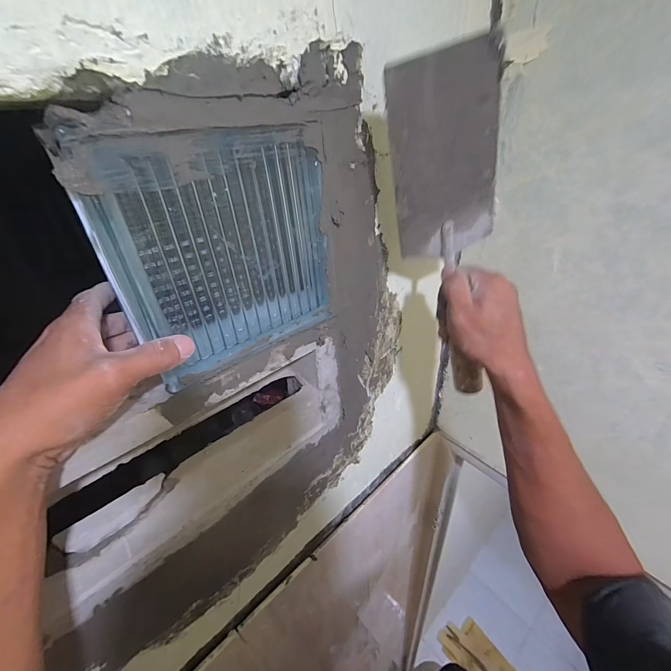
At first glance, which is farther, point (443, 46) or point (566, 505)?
point (566, 505)

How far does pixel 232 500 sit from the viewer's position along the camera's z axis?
1.189 feet

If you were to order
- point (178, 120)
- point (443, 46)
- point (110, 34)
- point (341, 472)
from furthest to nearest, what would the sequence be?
point (341, 472)
point (443, 46)
point (178, 120)
point (110, 34)

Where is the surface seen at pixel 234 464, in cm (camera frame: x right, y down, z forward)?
(-11.2, 14.3, 35.3)

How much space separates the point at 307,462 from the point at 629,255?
451mm

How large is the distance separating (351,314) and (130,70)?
272 millimetres

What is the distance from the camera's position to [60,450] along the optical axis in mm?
198

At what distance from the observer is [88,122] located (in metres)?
0.17

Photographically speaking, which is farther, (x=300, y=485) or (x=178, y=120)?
(x=300, y=485)

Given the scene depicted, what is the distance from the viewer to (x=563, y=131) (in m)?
0.34

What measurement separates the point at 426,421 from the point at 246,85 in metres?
0.64

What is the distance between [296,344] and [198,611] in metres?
0.35

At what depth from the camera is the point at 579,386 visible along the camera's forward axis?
438 mm

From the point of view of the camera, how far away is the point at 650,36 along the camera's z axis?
275mm

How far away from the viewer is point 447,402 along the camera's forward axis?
0.65 m

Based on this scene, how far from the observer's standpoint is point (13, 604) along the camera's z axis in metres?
0.18

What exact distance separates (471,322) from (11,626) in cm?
37.8

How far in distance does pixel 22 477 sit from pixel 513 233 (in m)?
0.52

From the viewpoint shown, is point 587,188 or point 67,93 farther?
point 587,188

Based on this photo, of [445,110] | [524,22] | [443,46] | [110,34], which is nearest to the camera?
[110,34]

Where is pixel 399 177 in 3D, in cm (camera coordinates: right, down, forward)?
(5.8, -14.4, 29.2)

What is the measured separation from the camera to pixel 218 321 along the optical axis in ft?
0.91

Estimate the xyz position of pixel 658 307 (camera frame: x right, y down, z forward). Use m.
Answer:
(0.348, -0.030, 0.345)
